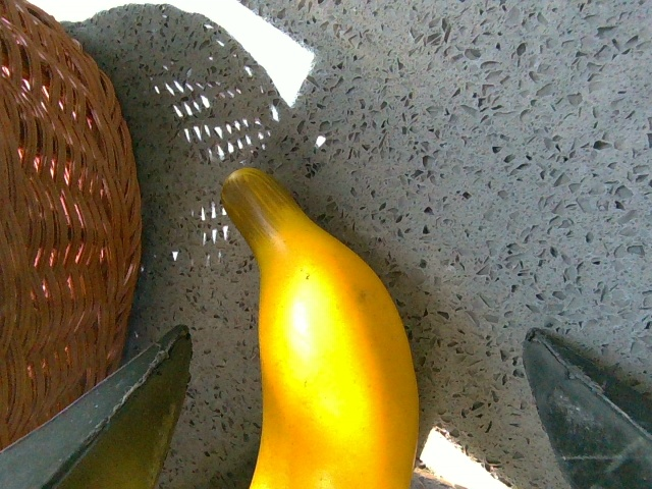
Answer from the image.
### Looking at the wrist feed, should the fingers be moved up or down to point at the brown wicker basket at pixel (68, 183)?
Up

### vertical offset of the banana at pixel (340, 399) from the tool axis in the gripper frame (cm)?
Down by 0.2 cm

### The brown wicker basket at pixel (68, 183), left of the hand or right of it?
Left

